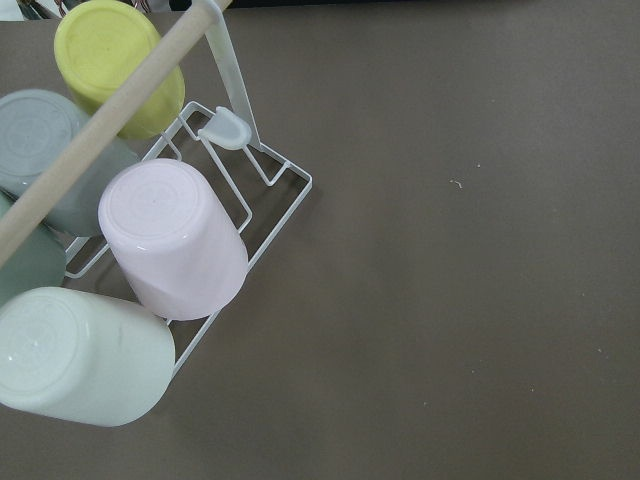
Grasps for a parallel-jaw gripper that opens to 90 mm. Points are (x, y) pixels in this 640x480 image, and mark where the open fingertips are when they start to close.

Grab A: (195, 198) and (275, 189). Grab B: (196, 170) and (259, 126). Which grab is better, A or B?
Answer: B

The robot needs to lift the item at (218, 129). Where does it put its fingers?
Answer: [[191, 165], [270, 136]]

